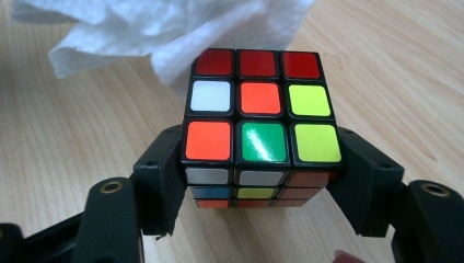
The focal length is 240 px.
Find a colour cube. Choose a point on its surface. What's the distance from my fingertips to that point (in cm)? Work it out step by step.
Where the fingertips would meet: pixel (250, 145), depth ≈ 11.2 cm
Colour cube: pixel (262, 158), depth ≈ 7.0 cm
Ahead = object depth - fingertip depth = 7.0 - 11.2 = -4.2 cm
Right of the fingertips ≈ 0.0 cm
Down from the fingertips ≈ 0.1 cm
Total distance = √(ahead² + right² + down²) = √((-4.2)² + 0.0² + 0.1²) = 4.2 cm
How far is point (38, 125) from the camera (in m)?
0.16
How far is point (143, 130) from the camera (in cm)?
16.4
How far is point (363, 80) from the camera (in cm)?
19.2
